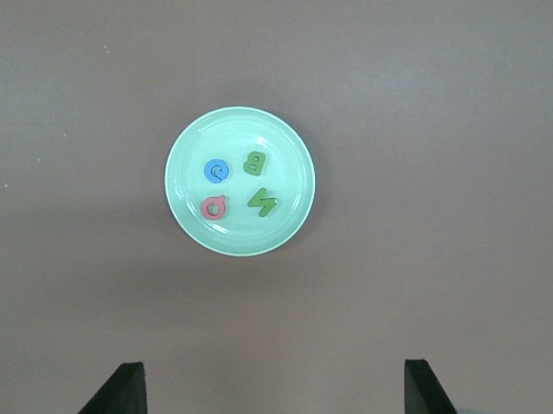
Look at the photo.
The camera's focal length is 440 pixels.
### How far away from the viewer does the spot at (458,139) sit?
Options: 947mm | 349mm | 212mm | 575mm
575mm

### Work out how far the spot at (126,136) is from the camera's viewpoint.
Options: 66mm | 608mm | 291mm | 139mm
608mm

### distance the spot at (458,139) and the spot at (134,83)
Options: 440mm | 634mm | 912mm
440mm

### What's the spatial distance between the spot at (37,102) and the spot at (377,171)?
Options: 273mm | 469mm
469mm

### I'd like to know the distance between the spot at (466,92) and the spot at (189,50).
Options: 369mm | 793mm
369mm

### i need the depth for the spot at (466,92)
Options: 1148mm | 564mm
564mm

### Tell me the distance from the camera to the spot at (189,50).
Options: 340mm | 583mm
583mm

